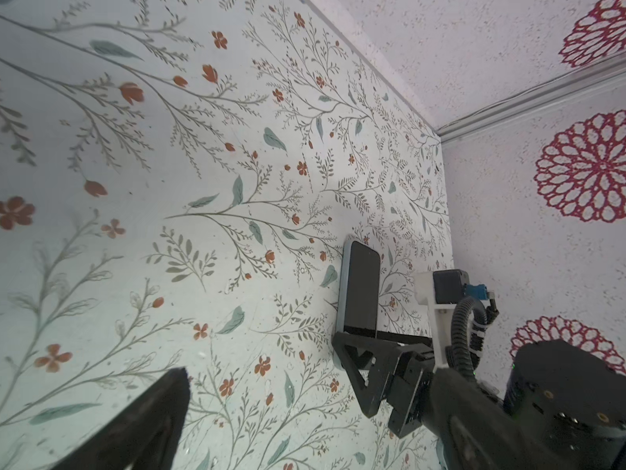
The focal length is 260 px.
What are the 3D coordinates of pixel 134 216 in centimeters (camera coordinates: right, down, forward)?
(-12.8, -1.3, 18.6)

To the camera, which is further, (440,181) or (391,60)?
(440,181)

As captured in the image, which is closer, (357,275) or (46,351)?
(46,351)

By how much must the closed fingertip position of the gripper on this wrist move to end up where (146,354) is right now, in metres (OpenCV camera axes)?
(-0.113, 0.027, 0.087)

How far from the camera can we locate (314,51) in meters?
0.361

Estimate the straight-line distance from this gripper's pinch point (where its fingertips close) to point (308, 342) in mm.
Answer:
198

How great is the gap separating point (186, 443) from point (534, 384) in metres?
0.237

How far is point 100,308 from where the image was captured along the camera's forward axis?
0.167 metres

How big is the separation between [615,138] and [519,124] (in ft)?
0.545

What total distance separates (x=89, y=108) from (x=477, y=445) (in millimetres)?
261

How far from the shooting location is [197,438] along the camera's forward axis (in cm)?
19.6

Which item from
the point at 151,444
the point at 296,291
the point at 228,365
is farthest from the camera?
the point at 296,291

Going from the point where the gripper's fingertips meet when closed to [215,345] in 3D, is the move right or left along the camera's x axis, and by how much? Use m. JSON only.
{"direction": "left", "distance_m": 0.078}

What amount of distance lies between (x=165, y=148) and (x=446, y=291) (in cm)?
27.6

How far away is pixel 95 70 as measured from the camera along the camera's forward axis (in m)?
0.181

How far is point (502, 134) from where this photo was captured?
2.173 ft

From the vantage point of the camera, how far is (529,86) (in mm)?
597

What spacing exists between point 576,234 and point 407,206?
37.2 cm

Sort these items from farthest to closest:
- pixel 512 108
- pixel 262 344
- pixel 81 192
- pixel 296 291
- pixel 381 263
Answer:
1. pixel 512 108
2. pixel 381 263
3. pixel 296 291
4. pixel 262 344
5. pixel 81 192

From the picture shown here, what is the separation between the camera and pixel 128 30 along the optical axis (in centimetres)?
20.0

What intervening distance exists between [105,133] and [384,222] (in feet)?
1.190

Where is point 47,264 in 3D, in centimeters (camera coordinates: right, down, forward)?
(-15.6, 1.6, 15.2)

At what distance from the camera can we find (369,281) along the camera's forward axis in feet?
1.196

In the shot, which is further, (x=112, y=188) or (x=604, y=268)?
(x=604, y=268)

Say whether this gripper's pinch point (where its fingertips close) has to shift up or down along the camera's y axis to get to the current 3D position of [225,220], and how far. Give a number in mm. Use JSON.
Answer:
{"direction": "up", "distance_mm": 63}

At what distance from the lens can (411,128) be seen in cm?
56.9

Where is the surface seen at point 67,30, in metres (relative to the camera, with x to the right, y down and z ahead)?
(-0.164, -0.129, 0.173)
